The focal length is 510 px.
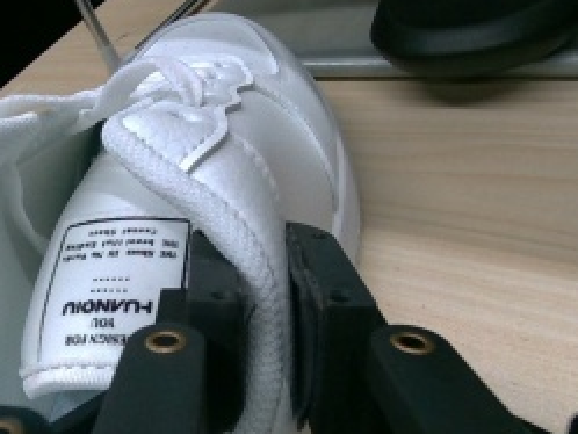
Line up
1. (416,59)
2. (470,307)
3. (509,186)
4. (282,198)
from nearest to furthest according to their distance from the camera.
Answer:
(282,198)
(470,307)
(509,186)
(416,59)

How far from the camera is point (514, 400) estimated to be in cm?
14.5

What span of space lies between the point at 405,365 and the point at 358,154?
173 millimetres

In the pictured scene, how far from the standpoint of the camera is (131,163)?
0.324 ft

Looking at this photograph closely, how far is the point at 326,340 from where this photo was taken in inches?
3.04

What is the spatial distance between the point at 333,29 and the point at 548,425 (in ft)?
0.805

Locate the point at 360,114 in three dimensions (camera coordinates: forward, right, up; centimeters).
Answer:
(25.3, 3.3, 4.9)

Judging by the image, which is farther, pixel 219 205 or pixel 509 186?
pixel 509 186

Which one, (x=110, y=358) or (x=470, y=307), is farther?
(x=470, y=307)

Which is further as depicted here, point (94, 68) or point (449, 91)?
point (94, 68)

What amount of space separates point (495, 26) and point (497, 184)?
62mm

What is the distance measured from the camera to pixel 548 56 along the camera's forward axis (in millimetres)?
227

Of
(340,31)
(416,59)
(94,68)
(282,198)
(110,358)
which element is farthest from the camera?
(94,68)

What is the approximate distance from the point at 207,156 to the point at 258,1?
12.28 inches

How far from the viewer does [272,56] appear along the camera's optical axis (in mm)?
184

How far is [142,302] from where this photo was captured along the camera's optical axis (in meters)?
0.090

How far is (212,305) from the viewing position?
7.5 centimetres

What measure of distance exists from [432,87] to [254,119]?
134 millimetres

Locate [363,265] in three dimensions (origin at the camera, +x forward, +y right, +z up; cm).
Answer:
(19.0, 2.6, -1.8)

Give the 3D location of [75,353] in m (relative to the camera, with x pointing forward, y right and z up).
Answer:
(0.083, -0.037, -0.024)

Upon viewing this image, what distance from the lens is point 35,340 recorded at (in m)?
0.086

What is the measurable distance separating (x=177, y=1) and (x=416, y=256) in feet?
1.239

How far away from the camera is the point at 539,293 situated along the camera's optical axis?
165 mm
